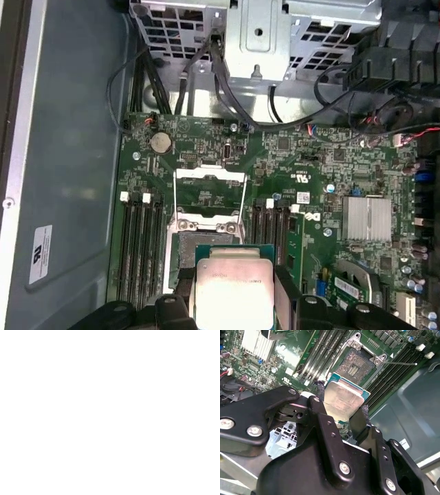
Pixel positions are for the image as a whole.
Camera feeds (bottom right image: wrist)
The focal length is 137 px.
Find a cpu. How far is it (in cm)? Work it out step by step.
Position in the image: (344, 395)
Edges: (324, 389), (357, 409)
Size in the image = sqrt((357 - 324)**2 + (409 - 389)**2) = 39 px
Actual size ~ 4.2 cm
Distance from the camera = focal length * actual size / size in the image = 137 * 4.2 / 39 = 14.8 cm
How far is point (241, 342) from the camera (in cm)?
23.0
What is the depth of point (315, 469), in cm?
6.2
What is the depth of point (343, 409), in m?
0.150
